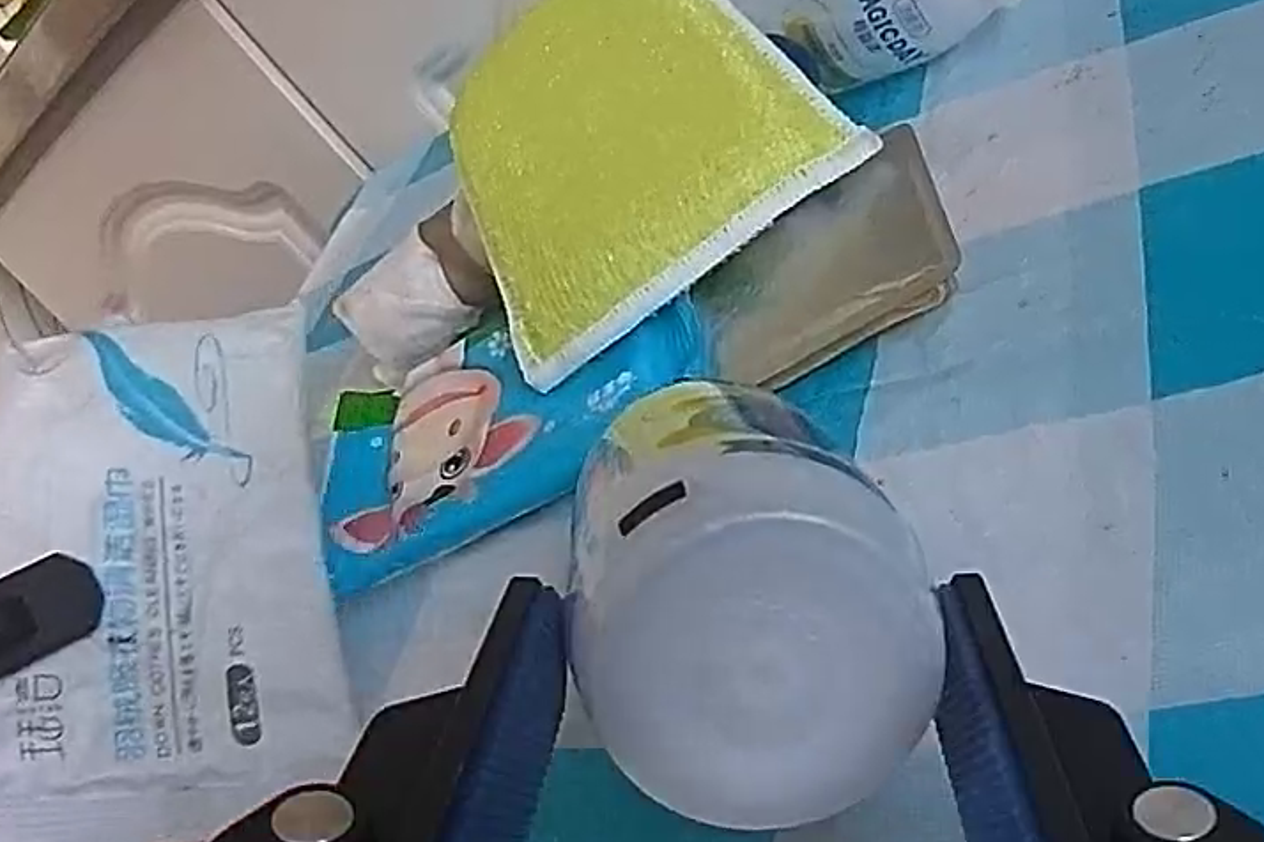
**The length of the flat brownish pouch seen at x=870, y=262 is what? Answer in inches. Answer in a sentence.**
The estimate for the length of the flat brownish pouch seen at x=870, y=262 is 2.3 inches.

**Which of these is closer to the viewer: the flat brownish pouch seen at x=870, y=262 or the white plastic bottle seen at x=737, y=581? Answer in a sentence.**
Between the white plastic bottle seen at x=737, y=581 and the flat brownish pouch seen at x=870, y=262, the nearer to the camera turns out to be the white plastic bottle.

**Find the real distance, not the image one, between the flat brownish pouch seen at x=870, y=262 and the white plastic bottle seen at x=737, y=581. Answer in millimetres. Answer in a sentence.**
Measured in 3D, the distance from the flat brownish pouch seen at x=870, y=262 to the white plastic bottle seen at x=737, y=581 is 127 millimetres.

